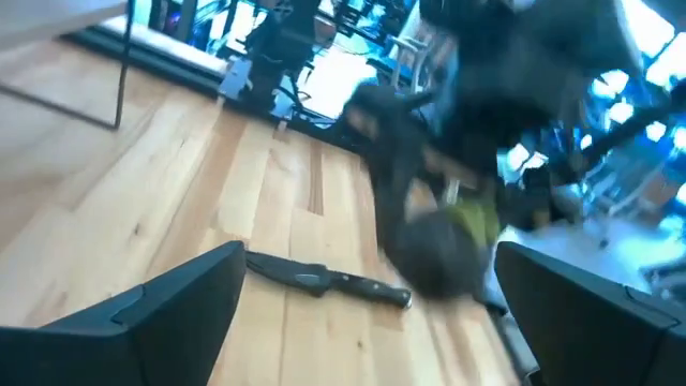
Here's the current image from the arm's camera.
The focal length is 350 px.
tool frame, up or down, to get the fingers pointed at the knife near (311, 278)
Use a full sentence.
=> In the tool frame, pointing straight at the knife near (311, 278) requires the gripper to move down.
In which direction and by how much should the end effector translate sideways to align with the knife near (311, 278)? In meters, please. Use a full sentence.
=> Seen from the wrist camera, the knife near (311, 278) is offset from the fingertips by 0.045 meters left.
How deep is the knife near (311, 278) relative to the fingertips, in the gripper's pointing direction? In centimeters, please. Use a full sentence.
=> For the fingertips to be even with the knife near (311, 278), the arm must advance 20.1 centimeters.
